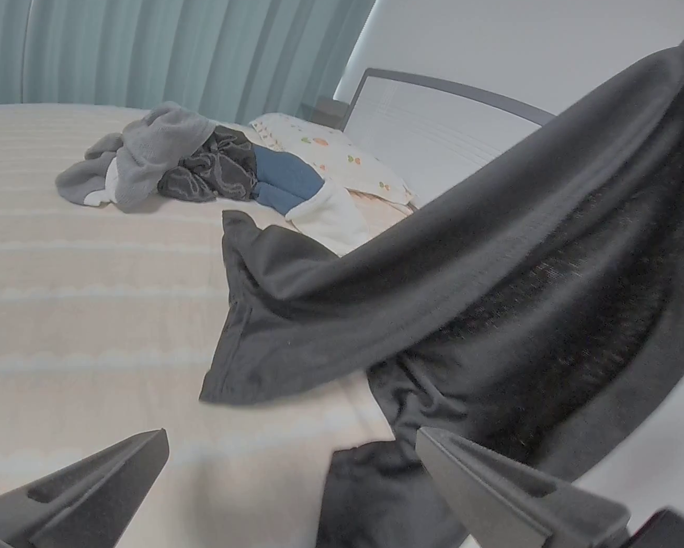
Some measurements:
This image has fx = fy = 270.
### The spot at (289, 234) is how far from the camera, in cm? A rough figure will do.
27 centimeters

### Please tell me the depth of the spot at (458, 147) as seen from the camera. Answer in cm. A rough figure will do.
77 centimeters

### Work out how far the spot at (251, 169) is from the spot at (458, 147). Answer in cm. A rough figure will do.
63 centimeters

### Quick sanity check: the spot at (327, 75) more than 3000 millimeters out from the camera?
No

